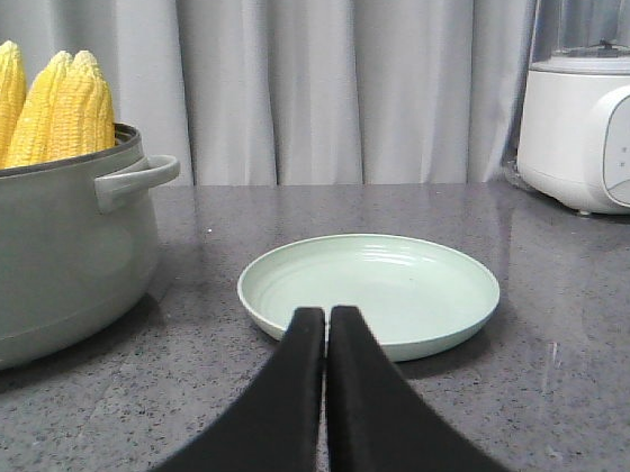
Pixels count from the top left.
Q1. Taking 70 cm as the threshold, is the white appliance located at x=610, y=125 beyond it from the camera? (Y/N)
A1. N

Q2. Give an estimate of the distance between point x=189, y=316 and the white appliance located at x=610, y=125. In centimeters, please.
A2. 47.2 cm

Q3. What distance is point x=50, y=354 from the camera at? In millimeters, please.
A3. 375 mm

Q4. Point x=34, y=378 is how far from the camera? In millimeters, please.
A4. 368 mm

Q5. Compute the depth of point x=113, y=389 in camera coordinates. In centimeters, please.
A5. 35.5 cm

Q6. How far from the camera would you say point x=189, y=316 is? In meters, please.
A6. 0.442 m

